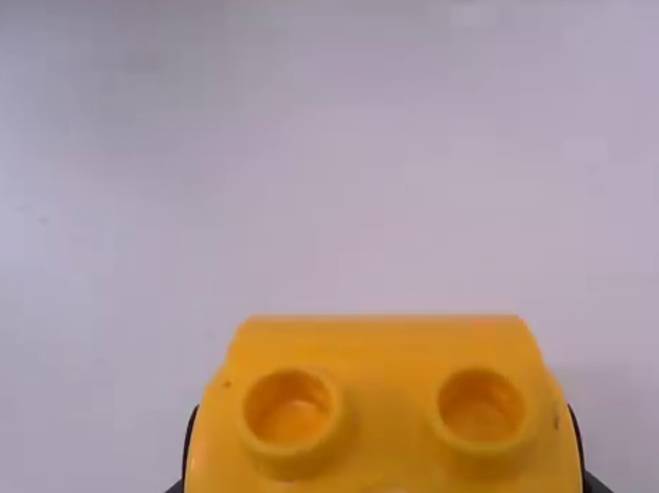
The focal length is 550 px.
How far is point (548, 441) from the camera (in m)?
0.07
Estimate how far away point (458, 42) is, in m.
0.18
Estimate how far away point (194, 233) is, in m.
0.15
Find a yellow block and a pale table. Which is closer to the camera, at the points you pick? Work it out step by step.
Yellow block: at (391, 451), depth ≈ 7.1 cm
Pale table: at (384, 156), depth ≈ 16.1 cm
Comparison: 7.1 < 16.1
Answer: yellow block
